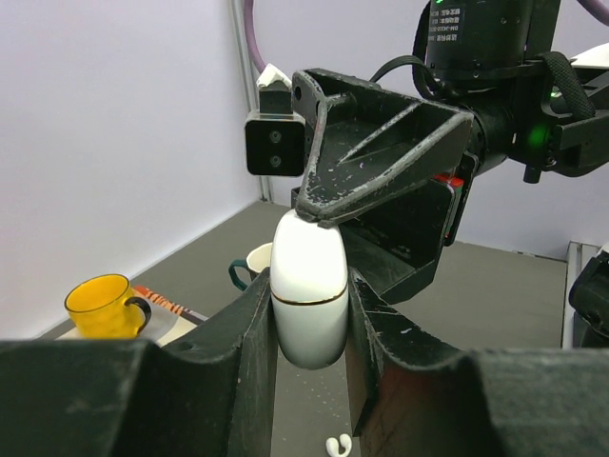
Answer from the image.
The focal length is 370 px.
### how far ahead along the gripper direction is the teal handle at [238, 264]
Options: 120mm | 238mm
238mm

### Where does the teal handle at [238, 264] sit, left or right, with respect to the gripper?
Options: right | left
left

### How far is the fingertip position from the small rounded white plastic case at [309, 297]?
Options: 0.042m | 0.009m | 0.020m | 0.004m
0.042m

